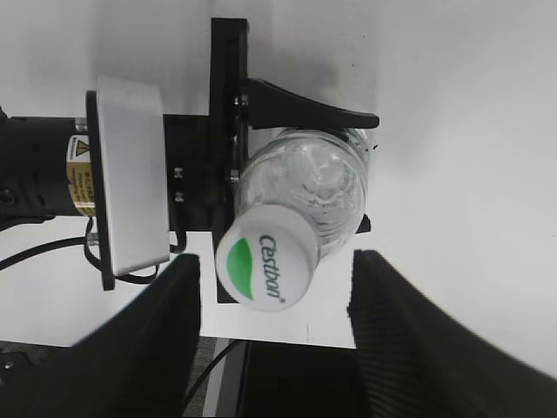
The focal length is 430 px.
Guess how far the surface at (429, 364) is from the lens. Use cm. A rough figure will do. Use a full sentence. The camera sees the surface at (429, 364) at a depth of 7 cm.
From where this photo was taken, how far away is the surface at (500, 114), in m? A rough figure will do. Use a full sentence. The depth of the surface at (500, 114) is 0.26 m.
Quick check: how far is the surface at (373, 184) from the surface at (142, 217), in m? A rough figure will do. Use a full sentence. The 3D distance between the surface at (373, 184) and the surface at (142, 217) comes to 0.18 m.
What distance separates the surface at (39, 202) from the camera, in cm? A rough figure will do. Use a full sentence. The surface at (39, 202) sits 23 cm from the camera.
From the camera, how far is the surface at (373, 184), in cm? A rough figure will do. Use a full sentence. The surface at (373, 184) has a depth from the camera of 29 cm.
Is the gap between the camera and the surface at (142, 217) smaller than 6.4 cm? Nope
